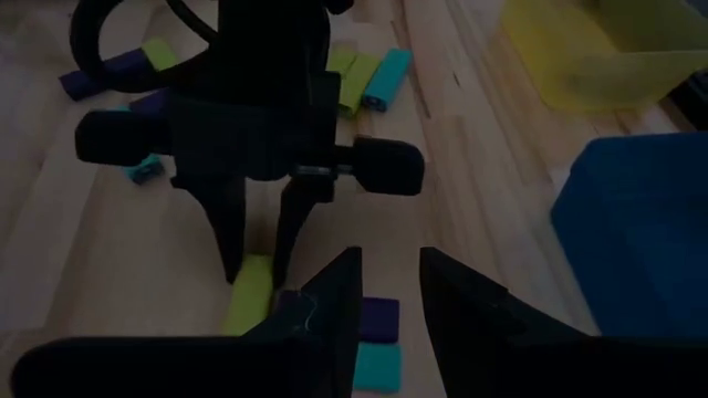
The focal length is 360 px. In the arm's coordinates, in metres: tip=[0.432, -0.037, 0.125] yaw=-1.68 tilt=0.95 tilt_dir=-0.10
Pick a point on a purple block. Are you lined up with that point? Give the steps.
Purple block: at (377, 322)
Spot straight below the gripper: (377, 348)
Error right in the image ≈ 0.000 m
Error up in the image ≈ 0.016 m
Image right, in the arm's axes = (cos(yaw), sin(yaw)) = (cos(-1.68), sin(-1.68)) = (-0.109, -0.994)
Image up, in the arm's axes = (-sin(yaw), cos(yaw)) = (0.994, -0.109)
Move = error right * image right + error up * image up = 0.000 * (-0.109, -0.994) + 0.016 * (0.994, -0.109) = (0.016, -0.002) m
New position = tip + move = (0.432, -0.037) + (0.016, -0.002) = (0.448, -0.039) m
Length of the move = sqrt(0.016^2 + (-0.002)^2) = 0.016 m
Lined up (within 0.02 m)? 0.016 < 0.02, so yes
